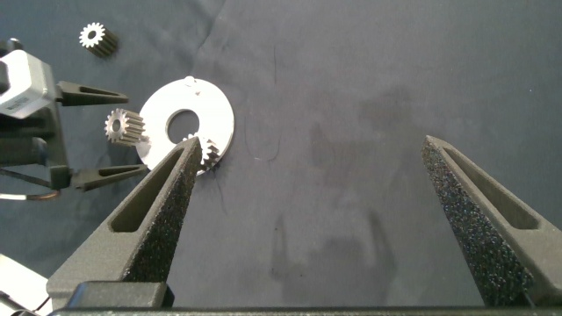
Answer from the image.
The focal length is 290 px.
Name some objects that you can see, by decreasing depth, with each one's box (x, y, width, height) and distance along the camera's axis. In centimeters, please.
1. metal gear: [79, 23, 39, 34], 42.6 cm
2. metal gear: [184, 133, 36, 43], 35.4 cm
3. metal gear: [104, 109, 44, 38], 35.2 cm

